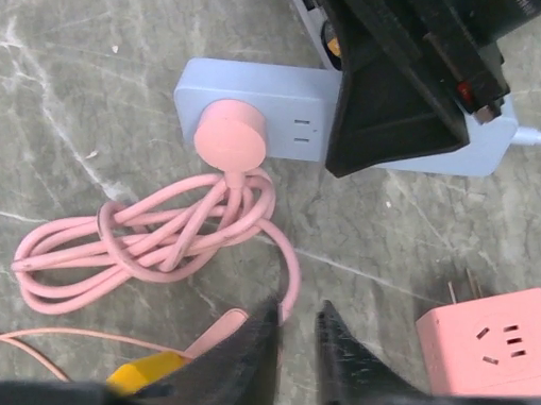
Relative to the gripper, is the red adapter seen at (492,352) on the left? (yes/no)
No
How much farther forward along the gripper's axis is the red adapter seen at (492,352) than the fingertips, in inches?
Roughly 1.0 inches ahead of the tips.
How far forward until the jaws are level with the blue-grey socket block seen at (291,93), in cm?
Estimated 12.0 centimetres.
